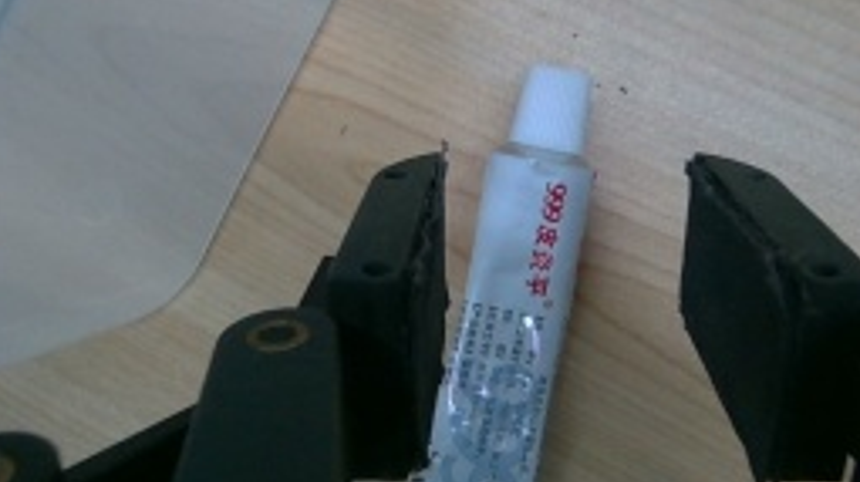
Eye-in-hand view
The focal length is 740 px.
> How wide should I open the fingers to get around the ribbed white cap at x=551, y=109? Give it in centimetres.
1.5 cm
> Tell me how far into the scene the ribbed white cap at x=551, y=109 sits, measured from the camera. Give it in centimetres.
15.2 cm
